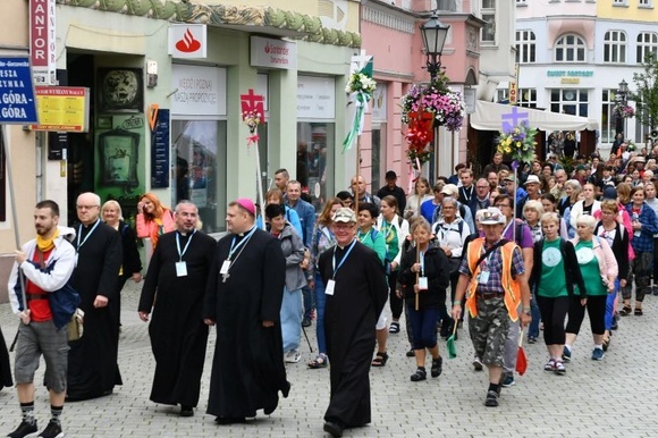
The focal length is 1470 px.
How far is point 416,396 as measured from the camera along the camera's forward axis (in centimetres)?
1289

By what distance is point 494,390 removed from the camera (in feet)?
41.1

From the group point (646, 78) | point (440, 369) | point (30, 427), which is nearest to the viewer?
point (30, 427)

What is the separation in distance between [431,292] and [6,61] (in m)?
4.44

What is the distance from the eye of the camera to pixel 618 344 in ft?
54.2

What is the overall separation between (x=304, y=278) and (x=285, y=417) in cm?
328

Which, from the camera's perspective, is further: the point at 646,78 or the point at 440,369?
the point at 646,78

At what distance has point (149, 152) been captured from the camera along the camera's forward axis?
22.1 m

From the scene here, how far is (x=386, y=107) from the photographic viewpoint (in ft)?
112

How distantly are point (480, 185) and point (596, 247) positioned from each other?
229 inches

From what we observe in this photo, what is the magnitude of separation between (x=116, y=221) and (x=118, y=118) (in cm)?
716

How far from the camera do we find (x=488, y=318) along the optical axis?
42.0ft

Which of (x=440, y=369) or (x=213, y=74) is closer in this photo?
(x=440, y=369)

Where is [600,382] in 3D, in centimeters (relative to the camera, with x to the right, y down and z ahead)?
(256, 154, 1380)

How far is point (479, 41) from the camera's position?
4105cm

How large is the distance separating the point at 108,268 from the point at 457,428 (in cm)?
321

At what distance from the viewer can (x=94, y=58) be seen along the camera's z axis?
2226 centimetres

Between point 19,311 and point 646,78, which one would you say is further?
point 646,78

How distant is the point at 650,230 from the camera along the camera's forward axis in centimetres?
2033

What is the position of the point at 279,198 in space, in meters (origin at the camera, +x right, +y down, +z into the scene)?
(-0.55, -0.23, 16.24)

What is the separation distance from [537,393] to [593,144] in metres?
57.3

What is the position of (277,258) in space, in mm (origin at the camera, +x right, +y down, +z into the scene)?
(-408, 310, 11600)

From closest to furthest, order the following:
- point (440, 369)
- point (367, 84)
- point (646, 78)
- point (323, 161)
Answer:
point (440, 369) < point (367, 84) < point (323, 161) < point (646, 78)
